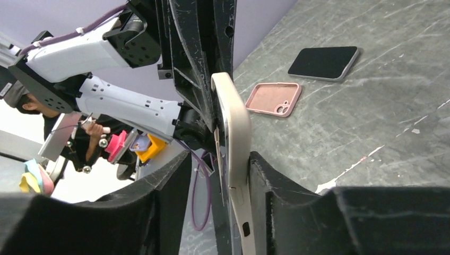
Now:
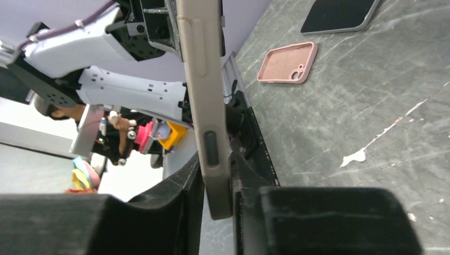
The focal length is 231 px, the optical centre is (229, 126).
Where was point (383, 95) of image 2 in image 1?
[352, 137]
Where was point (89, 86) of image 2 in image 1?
[89, 95]
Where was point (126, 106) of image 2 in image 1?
[121, 117]
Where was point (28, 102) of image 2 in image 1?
[3, 96]
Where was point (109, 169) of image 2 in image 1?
[65, 175]
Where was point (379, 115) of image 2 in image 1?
[349, 153]
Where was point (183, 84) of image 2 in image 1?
[179, 103]
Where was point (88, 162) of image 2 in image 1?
[43, 167]
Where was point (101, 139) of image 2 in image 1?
[68, 143]
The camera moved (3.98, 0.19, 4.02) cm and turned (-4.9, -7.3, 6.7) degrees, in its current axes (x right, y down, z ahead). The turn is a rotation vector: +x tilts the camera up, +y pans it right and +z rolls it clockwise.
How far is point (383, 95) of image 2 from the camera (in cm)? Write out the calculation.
Same point in image 1: (352, 137)
Lens distortion: small
Without the rotation = (352, 137) rotated by (4.9, 7.3, -6.7) degrees = (392, 100)
Disparity in x = 392 - 383 = 9 px, too small to triangulate
Depth by eye ≈ 27.3 cm
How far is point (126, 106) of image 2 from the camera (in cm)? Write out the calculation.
Same point in image 1: (121, 117)
Lens distortion: small
Without the rotation = (121, 117) rotated by (4.9, 7.3, -6.7) degrees = (153, 109)
Disparity in x = 153 - 126 = 27 px
Pixels from centre = 153 - 229 = -76 px
Depth = (focal length × move right - pixels from centre × move ahead) / disparity = (231 × 3.98 - (-76) × 4.02) / 27 = (919.38 - (-305.52)) / 27 = 1224.9 / 27 = 45.4 cm
